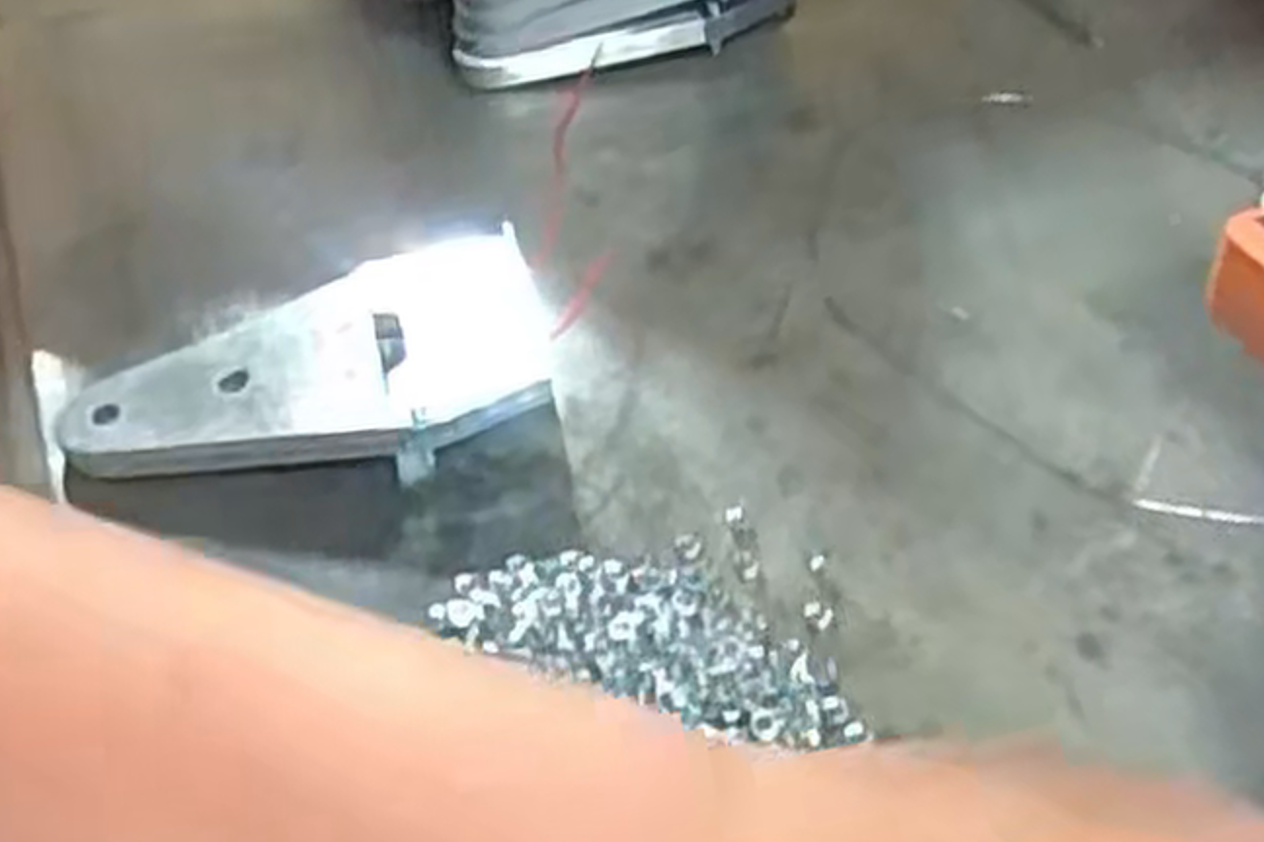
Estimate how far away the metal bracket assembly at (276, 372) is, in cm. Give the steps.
Opposite edges: (65, 468), (529, 266)
Real size ≈ 14.6 cm
Apparent size = √((529 − 65)² + (468 − 266)²) = 506 px
Focal length ≈ 1530 px
Distance = focal length × real size / apparent size = 1530 × 14.6 / 506 = 44.1 cm
